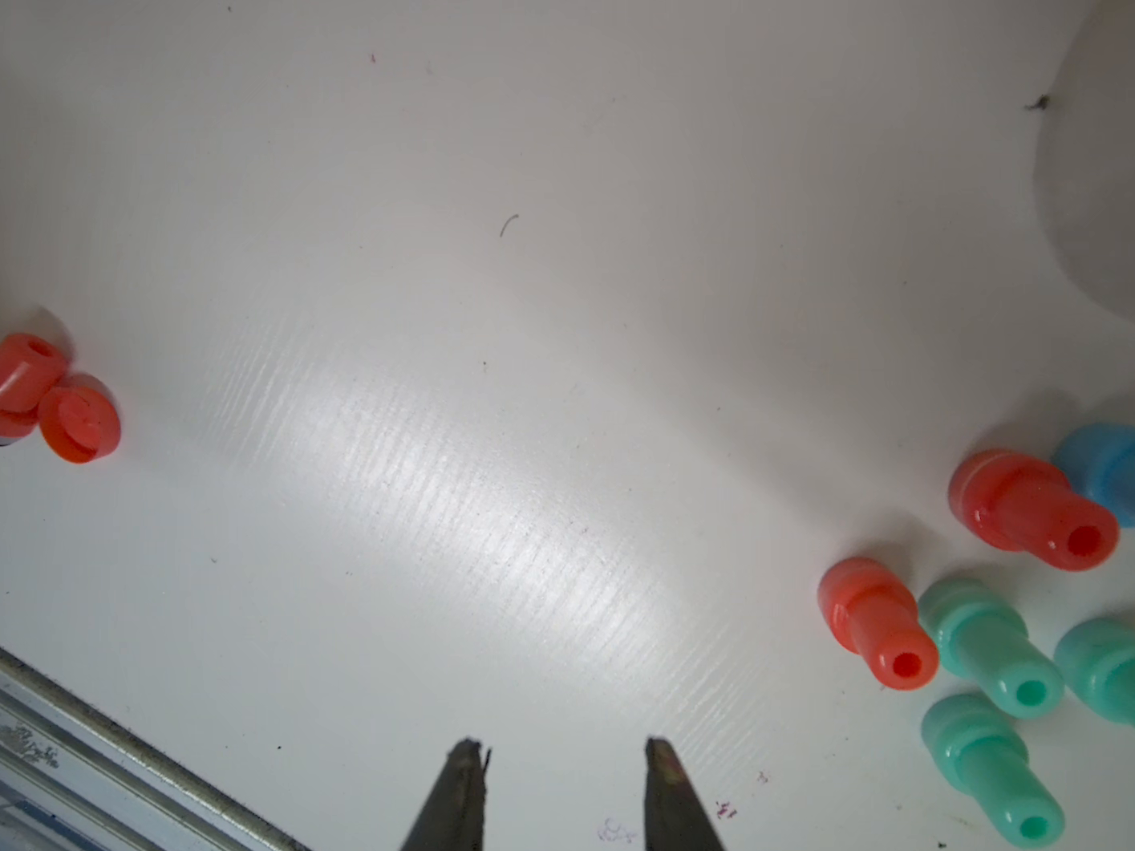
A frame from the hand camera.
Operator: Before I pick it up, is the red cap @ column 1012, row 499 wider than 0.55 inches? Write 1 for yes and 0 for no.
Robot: 1
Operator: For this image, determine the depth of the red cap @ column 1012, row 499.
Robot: Roughly 150 millimeters
